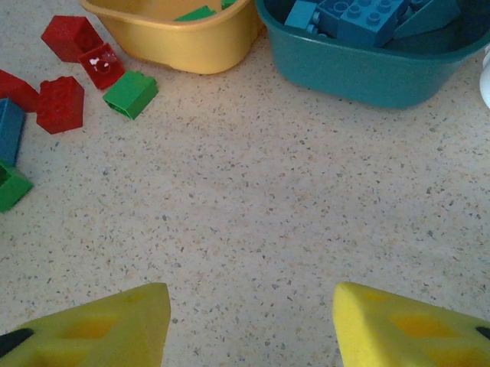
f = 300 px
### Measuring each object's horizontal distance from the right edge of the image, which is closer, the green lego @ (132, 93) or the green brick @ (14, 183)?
the green lego

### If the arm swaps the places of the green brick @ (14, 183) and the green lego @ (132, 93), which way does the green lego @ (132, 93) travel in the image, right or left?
left

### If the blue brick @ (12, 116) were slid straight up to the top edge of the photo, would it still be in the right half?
no

